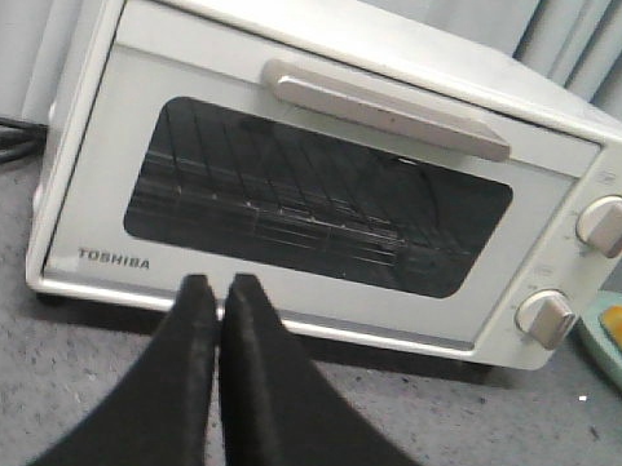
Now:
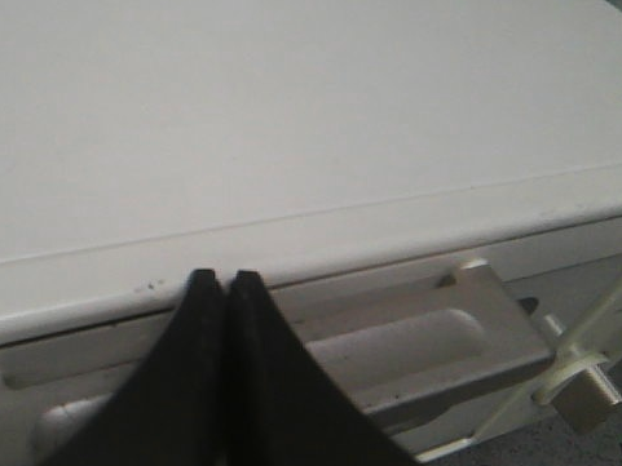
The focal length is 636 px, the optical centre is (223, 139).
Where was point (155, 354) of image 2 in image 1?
on the gripper
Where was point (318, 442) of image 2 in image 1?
on the gripper
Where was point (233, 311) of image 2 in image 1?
on the gripper
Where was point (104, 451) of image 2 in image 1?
on the gripper
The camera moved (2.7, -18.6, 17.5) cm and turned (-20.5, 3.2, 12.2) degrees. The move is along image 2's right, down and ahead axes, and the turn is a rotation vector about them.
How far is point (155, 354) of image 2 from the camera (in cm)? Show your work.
In image 1: it moves with the camera, so can't triangulate
Depth by eye ≈ 8.4 cm
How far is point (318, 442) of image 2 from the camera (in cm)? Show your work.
In image 1: it moves with the camera, so can't triangulate
Depth by eye ≈ 6.5 cm
